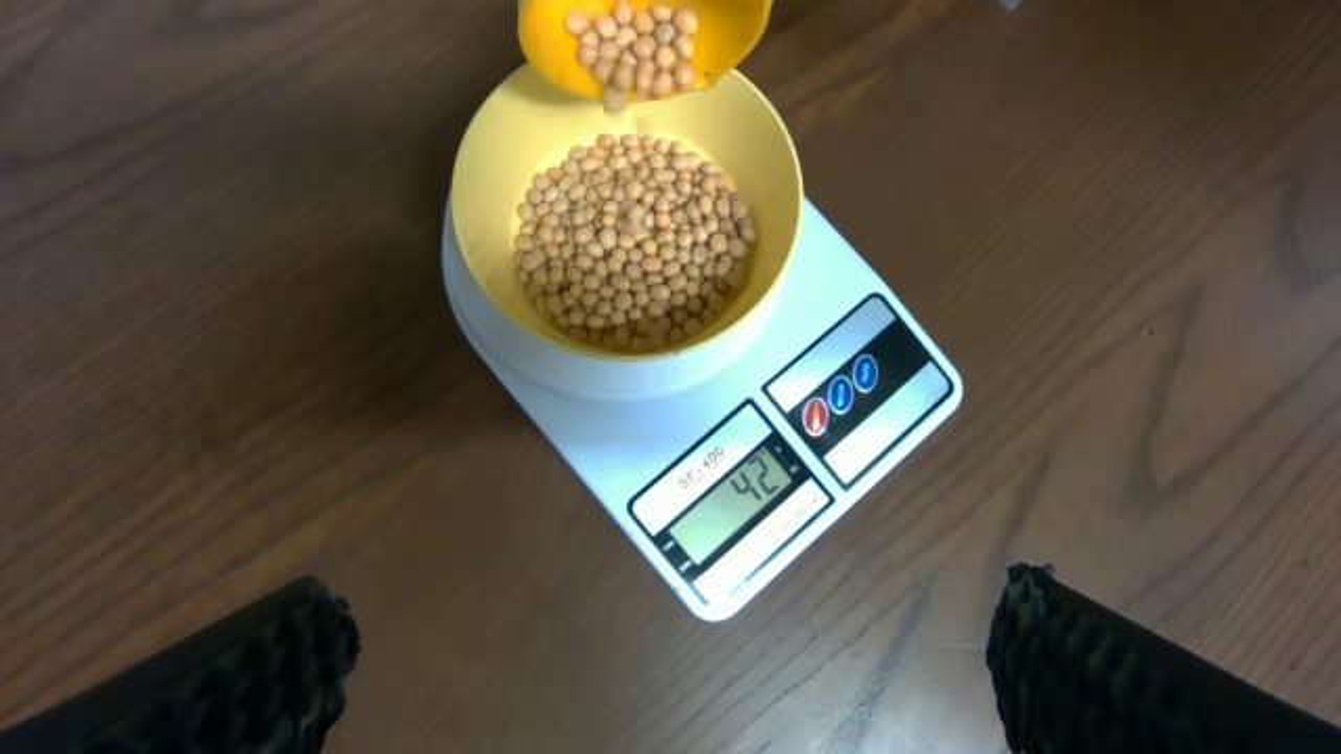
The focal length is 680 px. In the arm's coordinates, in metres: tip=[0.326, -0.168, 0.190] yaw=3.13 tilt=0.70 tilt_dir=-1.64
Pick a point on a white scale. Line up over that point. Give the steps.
White scale: at (728, 442)
Spot straight below the gripper: (652, 572)
Error right in the picture: about 0.030 m
Error up in the picture: about 0.051 m
Picture right, in the arm's axes = (cos(yaw), sin(yaw)) = (cos(3.13), sin(3.13)) = (-1.000, 0.012)
Picture up, in the arm's axes = (-sin(yaw), cos(yaw)) = (-0.012, -1.000)
Move = error right * picture right + error up * picture up = 0.030 * (-1.000, 0.012) + 0.051 * (-0.012, -1.000) = (-0.031, -0.051) m
Goal = tip + move = (0.326, -0.168) + (-0.031, -0.051) = (0.295, -0.219) m
Distance to move = sqrt((-0.031)^2 + (-0.051)^2) = 0.060 m
Lined up already (within 0.02 m)? 0.060 >= 0.02, so no
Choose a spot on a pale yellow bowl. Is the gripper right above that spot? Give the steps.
Pale yellow bowl: at (533, 122)
Spot straight below the gripper: (652, 572)
Error right in the picture: about -0.048 m
Error up in the picture: about 0.163 m
Picture right, in the arm's axes = (cos(yaw), sin(yaw)) = (cos(3.13), sin(3.13)) = (-1.000, 0.012)
Picture up, in the arm's axes = (-sin(yaw), cos(yaw)) = (-0.012, -1.000)
Move = error right * picture right + error up * picture up = -0.048 * (-1.000, 0.012) + 0.163 * (-0.012, -1.000) = (0.046, -0.164) m
Goal = tip + move = (0.326, -0.168) + (0.046, -0.164) = (0.372, -0.332) m
Distance to move = sqrt(0.046^2 + (-0.164)^2) = 0.170 m
Lined up (within 0.02 m)? 0.170 >= 0.02, so no
